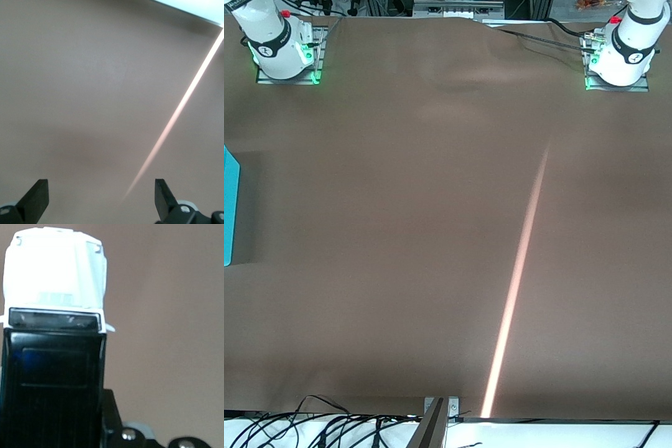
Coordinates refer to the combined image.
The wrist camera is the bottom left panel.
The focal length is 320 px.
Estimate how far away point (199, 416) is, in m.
0.37
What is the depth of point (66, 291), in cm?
13.9
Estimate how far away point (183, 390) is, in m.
0.36
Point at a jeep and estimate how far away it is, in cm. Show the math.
Pixel: (55, 279)
Opposite edges: (2, 357), (104, 357)
Apparent size = 104 - 2 = 102 px
Real size ≈ 4.1 cm
Depth = focal length · real size / apparent size = 320 · 4.1 / 102 = 12.9 cm
